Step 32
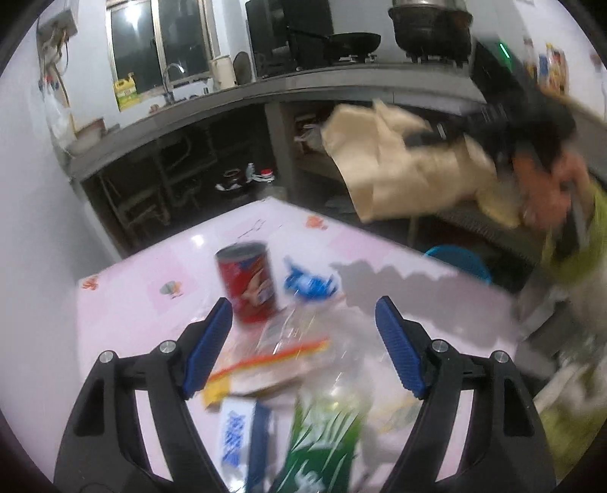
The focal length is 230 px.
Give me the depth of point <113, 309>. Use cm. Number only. 32.3
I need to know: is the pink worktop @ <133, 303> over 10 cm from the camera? Yes.
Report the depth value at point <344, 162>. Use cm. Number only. 22.9
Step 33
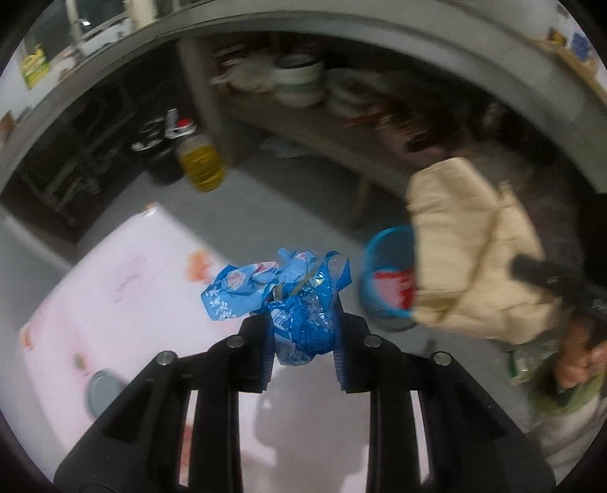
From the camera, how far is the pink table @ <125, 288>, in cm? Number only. 27.8
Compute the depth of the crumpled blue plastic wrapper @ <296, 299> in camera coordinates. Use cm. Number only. 10.5
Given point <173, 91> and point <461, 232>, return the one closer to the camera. point <461, 232>
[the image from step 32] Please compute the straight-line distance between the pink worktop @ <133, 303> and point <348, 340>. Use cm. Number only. 37.8
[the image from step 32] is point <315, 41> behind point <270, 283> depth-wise Yes.
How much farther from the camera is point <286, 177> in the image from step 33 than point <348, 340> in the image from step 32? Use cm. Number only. 73.9
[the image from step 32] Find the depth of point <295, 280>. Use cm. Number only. 32.8
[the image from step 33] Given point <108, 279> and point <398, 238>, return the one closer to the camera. point <108, 279>
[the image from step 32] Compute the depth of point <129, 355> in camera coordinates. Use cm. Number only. 25.1
